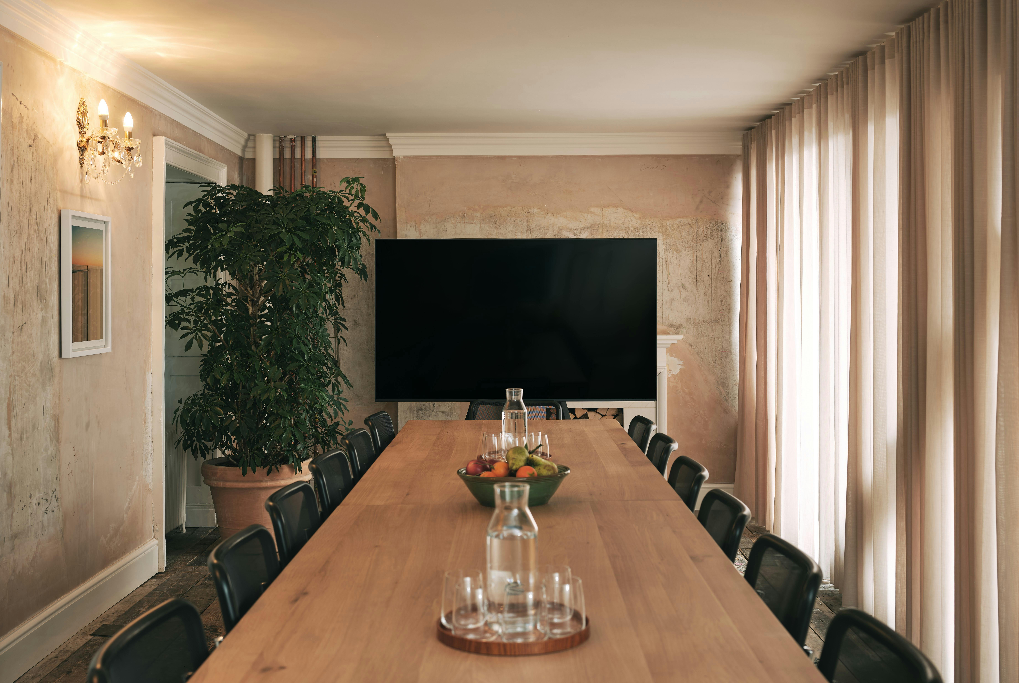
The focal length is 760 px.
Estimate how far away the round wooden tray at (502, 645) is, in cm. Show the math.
Edge pixels: (437, 638), (588, 637)
Physical size ≈ 26.3 cm
Size in pixels = sqrt((588 - 437)^2 + (638 - 637)^2) = 151 px
Distance from the camera = focal length * physical size / size in pixels = 760 * 26.3 / 151 = 132.4 cm
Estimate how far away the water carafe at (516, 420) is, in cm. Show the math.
Edge pixels: (515, 388), (515, 445)
Physical size ≈ 20.6 cm
Size in pixels = 445 - 388 = 57 px
Distance from the camera = focal length * physical size / size in pixels = 760 * 20.6 / 57 = 274.7 cm
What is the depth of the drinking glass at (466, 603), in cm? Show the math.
Edge pixels: (468, 569), (468, 636)
Physical size ≈ 12.3 cm
Size in pixels = 636 - 569 = 67 px
Distance from the camera = focal length * physical size / size in pixels = 760 * 12.3 / 67 = 139.5 cm
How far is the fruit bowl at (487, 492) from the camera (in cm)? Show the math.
Edge pixels: (457, 475), (570, 471)
Physical size ≈ 34.1 cm
Size in pixels = sqrt((570 - 457)^2 + (475 - 471)^2) = 113 px
Distance from the camera = focal length * physical size / size in pixels = 760 * 34.1 / 113 = 229.3 cm
